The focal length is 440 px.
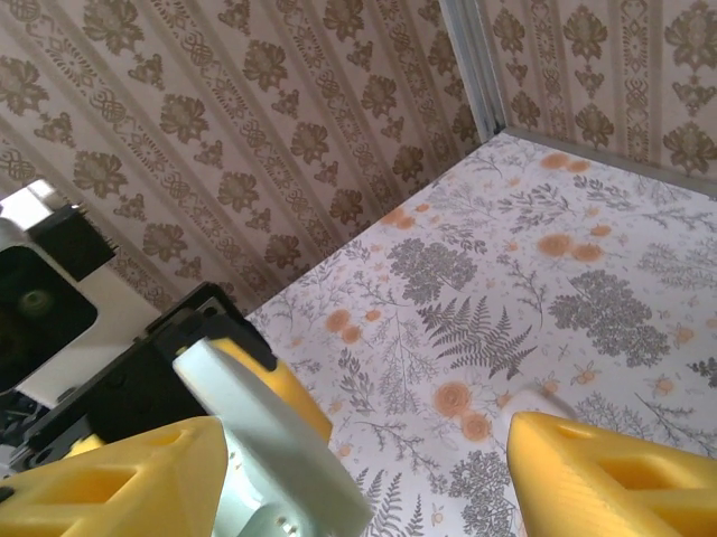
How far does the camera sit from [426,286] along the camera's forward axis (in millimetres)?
596

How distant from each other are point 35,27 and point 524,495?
2.244ft

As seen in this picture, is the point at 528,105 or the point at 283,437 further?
the point at 528,105

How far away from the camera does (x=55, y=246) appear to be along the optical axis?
0.143 metres

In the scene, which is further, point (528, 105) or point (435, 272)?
point (528, 105)

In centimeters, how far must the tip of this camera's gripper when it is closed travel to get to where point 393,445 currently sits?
39.4

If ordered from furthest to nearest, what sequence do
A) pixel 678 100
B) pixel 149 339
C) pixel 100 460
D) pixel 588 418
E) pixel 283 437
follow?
pixel 678 100, pixel 588 418, pixel 149 339, pixel 283 437, pixel 100 460

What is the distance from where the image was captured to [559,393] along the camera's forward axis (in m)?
0.421

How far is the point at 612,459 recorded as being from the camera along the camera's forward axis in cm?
7.0

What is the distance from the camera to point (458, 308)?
54.6cm

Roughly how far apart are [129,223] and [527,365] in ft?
1.921

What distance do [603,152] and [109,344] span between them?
27.51 inches

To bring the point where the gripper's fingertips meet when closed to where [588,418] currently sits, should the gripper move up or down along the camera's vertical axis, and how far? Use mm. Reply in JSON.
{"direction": "down", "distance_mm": 101}

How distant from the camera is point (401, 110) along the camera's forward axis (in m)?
0.762

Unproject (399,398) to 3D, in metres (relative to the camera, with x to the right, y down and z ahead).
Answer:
(0.042, 0.147, 0.492)

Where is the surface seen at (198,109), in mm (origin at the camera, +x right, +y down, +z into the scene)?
(-235, -230, 627)

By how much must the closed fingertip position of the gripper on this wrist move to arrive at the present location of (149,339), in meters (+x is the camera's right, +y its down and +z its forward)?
(-0.083, -0.008, 0.075)

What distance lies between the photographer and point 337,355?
579 mm

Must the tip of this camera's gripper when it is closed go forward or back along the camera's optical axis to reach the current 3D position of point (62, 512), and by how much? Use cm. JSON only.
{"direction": "back", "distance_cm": 3.5}

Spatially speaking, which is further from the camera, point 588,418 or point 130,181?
point 130,181

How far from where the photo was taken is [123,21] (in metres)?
0.545

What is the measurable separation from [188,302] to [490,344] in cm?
38.0

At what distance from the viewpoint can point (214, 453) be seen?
0.289 ft

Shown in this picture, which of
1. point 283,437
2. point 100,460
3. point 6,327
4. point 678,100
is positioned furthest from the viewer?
point 678,100

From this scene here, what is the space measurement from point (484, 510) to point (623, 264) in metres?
0.306

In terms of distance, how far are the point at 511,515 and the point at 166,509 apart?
378 millimetres

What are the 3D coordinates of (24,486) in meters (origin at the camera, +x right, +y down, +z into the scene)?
(-0.050, 0.032, 0.064)
